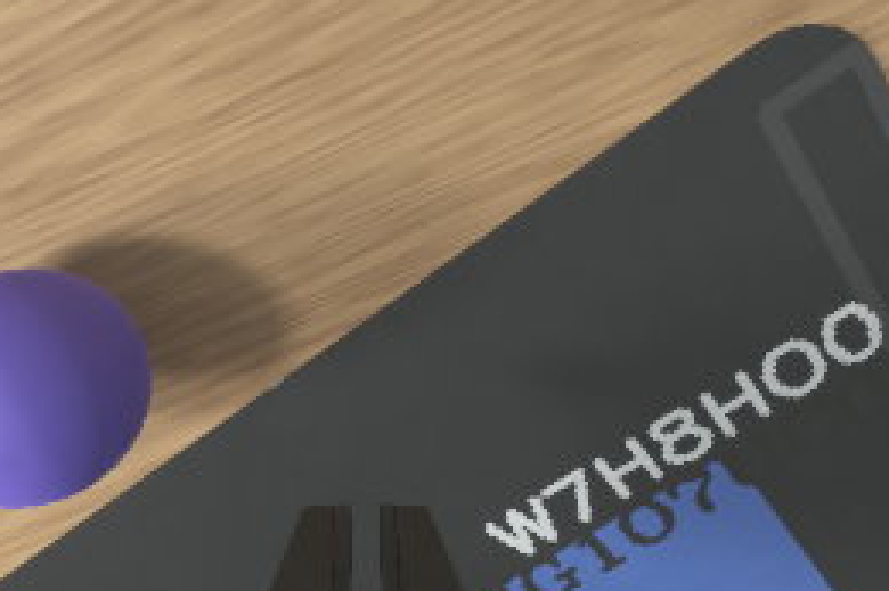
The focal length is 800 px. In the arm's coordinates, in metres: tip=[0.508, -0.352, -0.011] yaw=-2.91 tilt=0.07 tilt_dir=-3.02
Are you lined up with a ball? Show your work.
Ball: pixel (22, 387)
Spot straight below the gripper: (347, 349)
Error right in the picture ≈ -0.049 m
Error up in the picture ≈ 0.020 m (measured in the arm's xy plane; from this camera angle, the point appears below the landing spot)
Picture right, in the arm's axes = (cos(yaw), sin(yaw)) = (cos(-2.91), sin(-2.91)) = (-0.973, -0.230)
Picture up, in the arm's axes = (-sin(yaw), cos(yaw)) = (0.230, -0.973)
Move = error right * picture right + error up * picture up = -0.049 * (-0.973, -0.230) + 0.020 * (0.230, -0.973) = (0.052, -0.008) m
Target = tip + move = (0.508, -0.352) + (0.052, -0.008) = (0.560, -0.360) m
Length of the move = sqrt(0.052^2 + (-0.008)^2) = 0.053 m
Lined up (within 0.02 m)? 0.053 >= 0.02, so no
